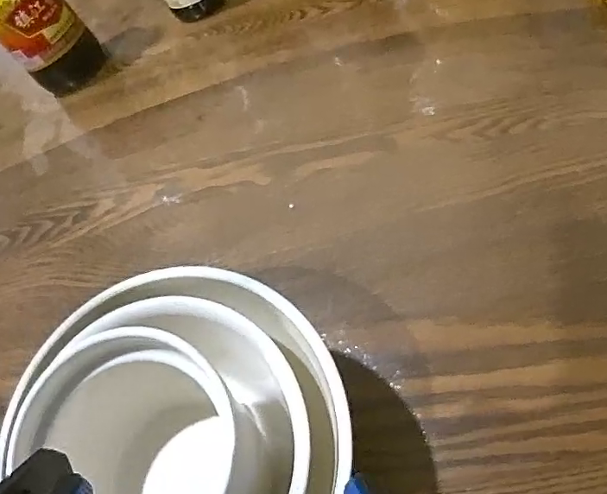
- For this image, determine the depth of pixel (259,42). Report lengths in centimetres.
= 36.6
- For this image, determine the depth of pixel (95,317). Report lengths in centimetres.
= 20.4
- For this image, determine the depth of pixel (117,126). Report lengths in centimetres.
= 36.4
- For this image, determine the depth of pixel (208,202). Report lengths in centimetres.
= 29.4
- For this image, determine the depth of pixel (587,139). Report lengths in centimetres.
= 24.6
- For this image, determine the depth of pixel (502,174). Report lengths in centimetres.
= 24.9
